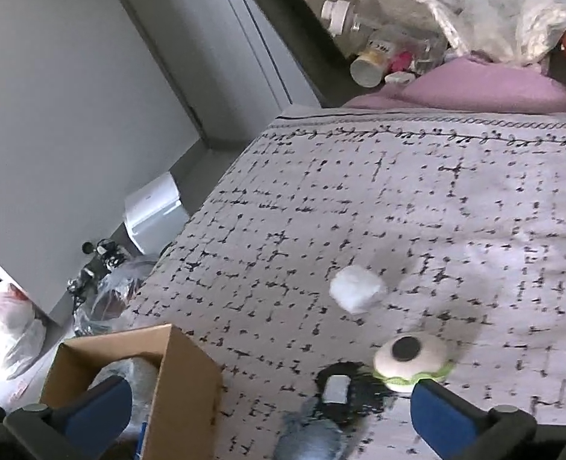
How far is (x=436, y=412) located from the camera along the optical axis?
0.104 metres

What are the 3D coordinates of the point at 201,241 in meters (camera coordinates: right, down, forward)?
(-0.107, 0.014, 0.588)

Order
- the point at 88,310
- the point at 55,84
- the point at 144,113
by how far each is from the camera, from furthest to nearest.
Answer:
1. the point at 144,113
2. the point at 55,84
3. the point at 88,310

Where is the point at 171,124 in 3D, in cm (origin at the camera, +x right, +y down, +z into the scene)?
(-42.3, -41.0, 166.5)

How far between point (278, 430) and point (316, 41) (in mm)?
653

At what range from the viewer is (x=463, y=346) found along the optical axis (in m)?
0.345

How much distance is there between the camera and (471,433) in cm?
8.6

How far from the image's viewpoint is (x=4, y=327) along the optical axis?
1214mm

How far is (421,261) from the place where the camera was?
42.8cm

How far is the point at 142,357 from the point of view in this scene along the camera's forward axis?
0.411 metres

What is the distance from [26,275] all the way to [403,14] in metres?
1.281

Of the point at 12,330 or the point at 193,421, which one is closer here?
the point at 193,421

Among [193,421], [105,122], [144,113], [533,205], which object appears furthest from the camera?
[144,113]

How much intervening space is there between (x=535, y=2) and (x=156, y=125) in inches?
53.24

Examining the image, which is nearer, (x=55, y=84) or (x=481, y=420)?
(x=481, y=420)

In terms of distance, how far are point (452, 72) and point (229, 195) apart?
387 mm

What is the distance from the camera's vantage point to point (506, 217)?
422mm

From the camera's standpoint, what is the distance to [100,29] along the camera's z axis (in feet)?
4.465

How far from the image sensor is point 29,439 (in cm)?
6.8

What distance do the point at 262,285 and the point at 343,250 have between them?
0.320ft

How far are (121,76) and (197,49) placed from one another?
284 mm

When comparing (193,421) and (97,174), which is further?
(97,174)

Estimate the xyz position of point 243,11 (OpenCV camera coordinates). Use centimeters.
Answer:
(-11.3, -65.4, 122.9)
